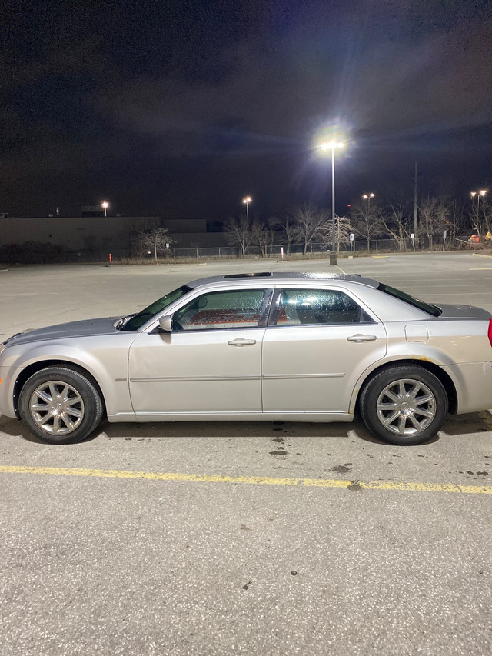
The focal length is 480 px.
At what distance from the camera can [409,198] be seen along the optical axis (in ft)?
260

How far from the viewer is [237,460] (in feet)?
13.2

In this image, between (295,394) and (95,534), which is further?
(295,394)

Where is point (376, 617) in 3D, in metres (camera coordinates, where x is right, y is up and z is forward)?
(0.61, -1.36, 2.24)

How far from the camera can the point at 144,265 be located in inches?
1812

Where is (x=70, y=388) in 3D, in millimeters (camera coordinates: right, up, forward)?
(-1603, -554, 4355)

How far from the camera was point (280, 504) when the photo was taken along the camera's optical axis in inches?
129

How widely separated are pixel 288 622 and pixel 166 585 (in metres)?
0.67

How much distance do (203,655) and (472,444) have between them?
315 centimetres

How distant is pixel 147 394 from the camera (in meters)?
4.28

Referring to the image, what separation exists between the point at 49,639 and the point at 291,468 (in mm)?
2107

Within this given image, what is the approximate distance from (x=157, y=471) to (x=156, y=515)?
0.67 m

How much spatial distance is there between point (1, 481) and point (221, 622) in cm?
234

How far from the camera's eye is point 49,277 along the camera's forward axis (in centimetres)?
3150

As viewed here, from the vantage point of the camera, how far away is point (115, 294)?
62.0 feet

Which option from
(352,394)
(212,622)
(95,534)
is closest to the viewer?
(212,622)

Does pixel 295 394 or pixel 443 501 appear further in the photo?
pixel 295 394

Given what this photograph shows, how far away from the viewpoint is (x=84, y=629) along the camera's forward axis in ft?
7.28

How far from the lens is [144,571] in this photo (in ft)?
8.56

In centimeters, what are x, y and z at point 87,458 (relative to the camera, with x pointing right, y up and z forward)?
(-137, -112, 411)

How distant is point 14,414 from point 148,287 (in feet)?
56.2

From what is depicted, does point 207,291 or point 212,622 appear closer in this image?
point 212,622

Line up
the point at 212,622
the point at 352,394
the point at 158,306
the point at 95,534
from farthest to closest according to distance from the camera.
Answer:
the point at 158,306 → the point at 352,394 → the point at 95,534 → the point at 212,622
